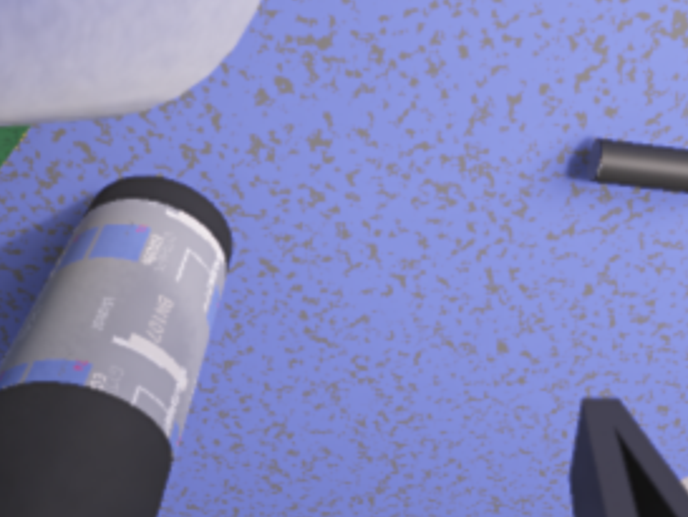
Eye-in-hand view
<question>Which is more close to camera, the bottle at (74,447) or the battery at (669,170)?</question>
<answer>the bottle</answer>
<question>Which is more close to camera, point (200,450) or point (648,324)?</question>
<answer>point (648,324)</answer>
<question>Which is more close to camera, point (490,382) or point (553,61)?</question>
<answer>point (553,61)</answer>
